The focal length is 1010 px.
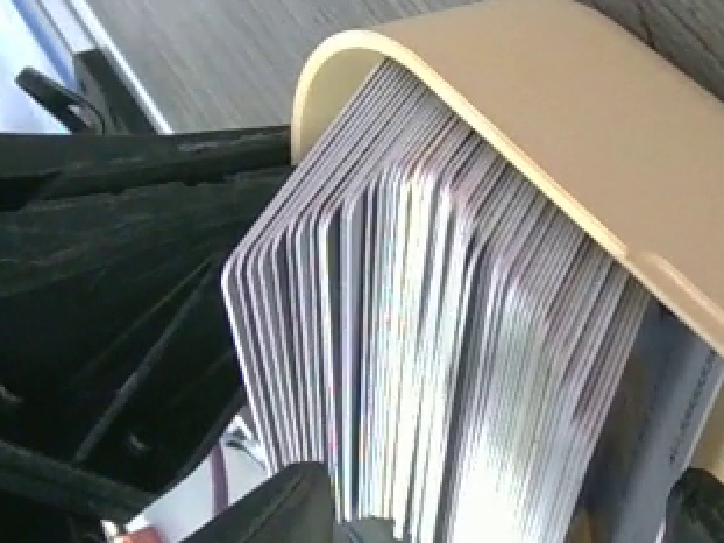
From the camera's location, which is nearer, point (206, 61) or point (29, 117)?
point (206, 61)

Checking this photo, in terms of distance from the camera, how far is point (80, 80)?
0.44 m

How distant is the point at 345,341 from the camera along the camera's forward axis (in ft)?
0.56

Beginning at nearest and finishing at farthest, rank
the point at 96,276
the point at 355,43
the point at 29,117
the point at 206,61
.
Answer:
the point at 355,43
the point at 96,276
the point at 206,61
the point at 29,117

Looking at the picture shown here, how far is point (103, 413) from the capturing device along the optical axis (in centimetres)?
19.5

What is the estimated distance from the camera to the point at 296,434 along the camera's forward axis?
0.603 ft

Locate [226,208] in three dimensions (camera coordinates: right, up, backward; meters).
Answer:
(-0.023, 0.011, -0.187)

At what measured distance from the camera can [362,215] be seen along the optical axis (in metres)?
0.16

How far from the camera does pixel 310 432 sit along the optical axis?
18.2 cm

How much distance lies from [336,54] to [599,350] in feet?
0.21

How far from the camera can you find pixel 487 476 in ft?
0.53

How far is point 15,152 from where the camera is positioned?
0.19 m

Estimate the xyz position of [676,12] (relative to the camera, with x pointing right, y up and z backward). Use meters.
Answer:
(0.050, 0.041, -0.157)

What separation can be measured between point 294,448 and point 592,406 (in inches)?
2.50

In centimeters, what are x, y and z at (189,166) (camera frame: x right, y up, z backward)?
(-3.0, 1.9, -19.3)

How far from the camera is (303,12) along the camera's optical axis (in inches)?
10.56

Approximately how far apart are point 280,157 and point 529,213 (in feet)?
0.22

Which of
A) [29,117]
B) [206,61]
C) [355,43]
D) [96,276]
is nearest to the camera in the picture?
[355,43]

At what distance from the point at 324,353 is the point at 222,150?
0.153ft

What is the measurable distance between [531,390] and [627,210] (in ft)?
0.12

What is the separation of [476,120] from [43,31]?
0.41 metres
